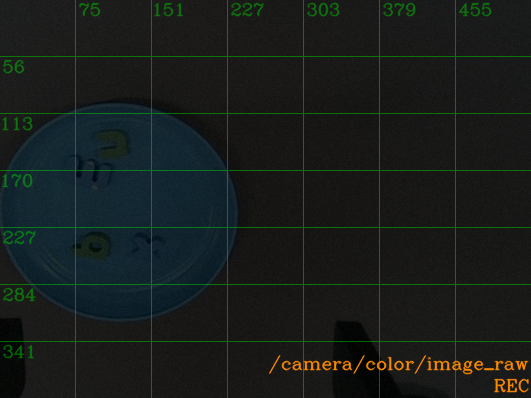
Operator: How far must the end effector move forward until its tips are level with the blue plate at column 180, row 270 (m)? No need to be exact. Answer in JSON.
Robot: {"answer_m": 0.31}
